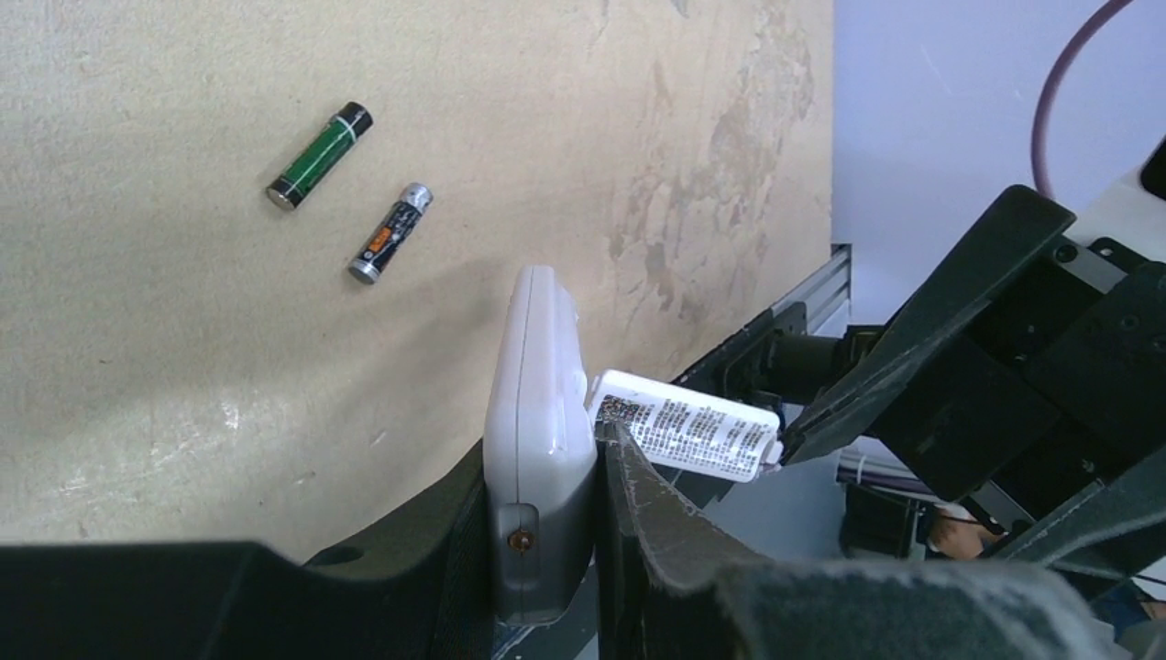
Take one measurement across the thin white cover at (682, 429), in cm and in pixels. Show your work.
True size ≈ 2.3 cm
Edge pixels: (673, 467), (693, 391)
Apparent size = sqrt((693 - 673)^2 + (467 - 391)^2) = 79 px
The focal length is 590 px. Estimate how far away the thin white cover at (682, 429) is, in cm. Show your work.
Depth = focal length * true size / apparent size = 590 * 2.3 / 79 = 17.2 cm
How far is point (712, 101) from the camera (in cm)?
41.9
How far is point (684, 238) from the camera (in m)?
0.407
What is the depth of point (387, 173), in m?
0.217
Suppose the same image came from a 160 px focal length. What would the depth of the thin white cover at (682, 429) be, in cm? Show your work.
Depth = focal length * true size / apparent size = 160 * 2.3 / 79 = 4.7 cm
